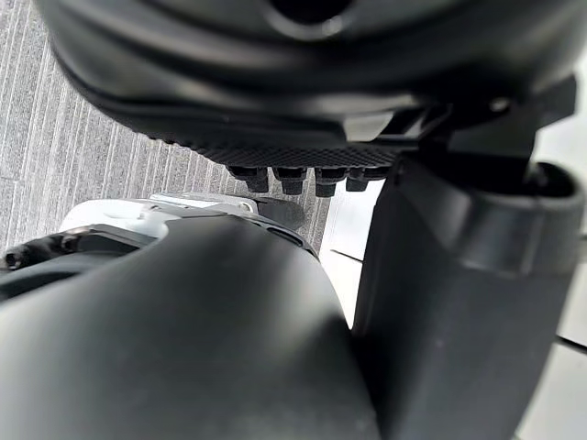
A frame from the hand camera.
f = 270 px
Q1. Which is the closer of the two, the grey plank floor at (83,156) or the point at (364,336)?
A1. Closer: the point at (364,336)

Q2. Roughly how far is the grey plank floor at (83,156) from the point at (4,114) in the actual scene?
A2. roughly 17.0 centimetres

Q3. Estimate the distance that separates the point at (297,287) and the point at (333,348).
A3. It comes to 1.8 centimetres.

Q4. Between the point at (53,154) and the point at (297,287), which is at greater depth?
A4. That's the point at (53,154).

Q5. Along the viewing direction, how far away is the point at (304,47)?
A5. 4.3 centimetres from the camera.

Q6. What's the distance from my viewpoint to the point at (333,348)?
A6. The camera is 6.8 centimetres from the point at (333,348).

